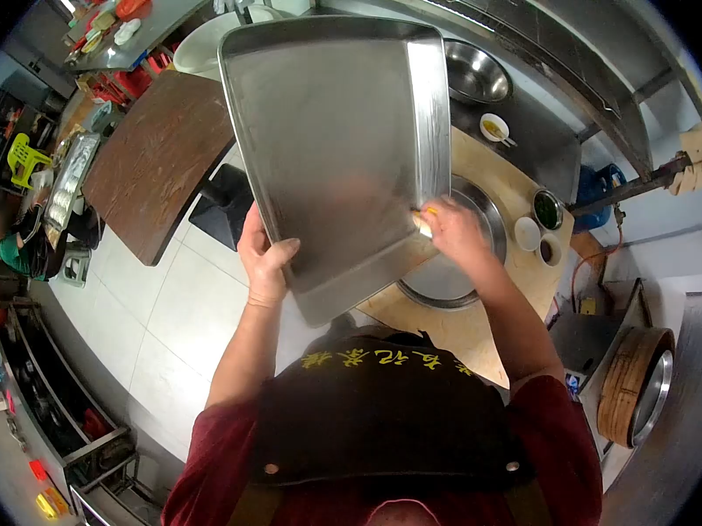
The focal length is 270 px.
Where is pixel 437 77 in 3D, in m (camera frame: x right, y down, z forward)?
(0.133, -0.284, 0.323)

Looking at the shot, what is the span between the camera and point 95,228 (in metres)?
1.276

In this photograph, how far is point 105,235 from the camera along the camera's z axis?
1.283 metres

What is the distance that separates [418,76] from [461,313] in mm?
643

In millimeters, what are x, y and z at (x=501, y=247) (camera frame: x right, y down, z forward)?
(461, -51, 735)

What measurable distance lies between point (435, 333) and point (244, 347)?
1.936 ft

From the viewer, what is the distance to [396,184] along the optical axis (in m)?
0.459

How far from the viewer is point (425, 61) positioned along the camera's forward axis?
31.5cm

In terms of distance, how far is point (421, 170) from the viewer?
17.72 inches

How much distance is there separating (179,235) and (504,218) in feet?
5.179

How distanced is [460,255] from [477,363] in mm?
544

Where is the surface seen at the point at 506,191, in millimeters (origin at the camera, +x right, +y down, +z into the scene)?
(527, -248, 779)

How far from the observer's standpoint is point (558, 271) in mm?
737

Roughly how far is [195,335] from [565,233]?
69.40 inches

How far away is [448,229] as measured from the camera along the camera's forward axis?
363mm

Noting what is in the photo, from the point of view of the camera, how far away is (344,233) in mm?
439

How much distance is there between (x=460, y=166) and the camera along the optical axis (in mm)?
792
